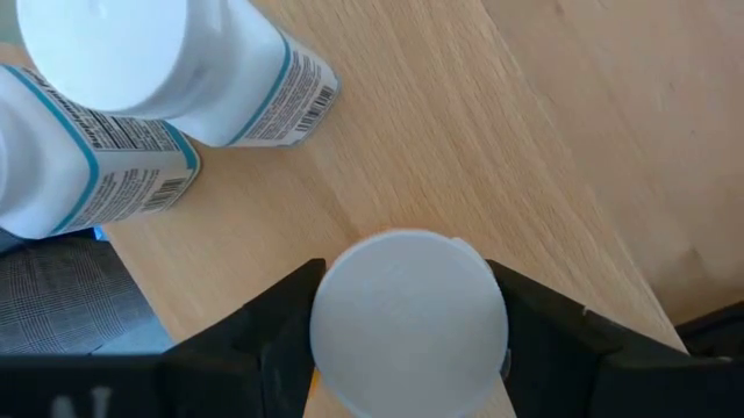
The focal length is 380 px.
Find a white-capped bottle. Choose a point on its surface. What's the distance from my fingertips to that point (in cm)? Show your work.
Where the fingertips would meet: at (410, 273), depth ≈ 10.9 cm
White-capped bottle: at (190, 63), depth ≈ 7.6 cm
Ahead = object depth − fingertip depth = 7.6 − 10.9 = -3.3 cm
Right of the fingertips ≈ -4.7 cm
Down from the fingertips ≈ -4.8 cm
Distance = √(ahead² + right² + down²) = √((-3.3)² + (-4.7)² + (-4.8)²) = 7.5 cm
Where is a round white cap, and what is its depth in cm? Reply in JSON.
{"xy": [105, 44], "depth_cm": 7.4}
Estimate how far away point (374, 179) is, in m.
0.153
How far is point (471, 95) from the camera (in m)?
0.142
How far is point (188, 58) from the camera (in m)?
0.075
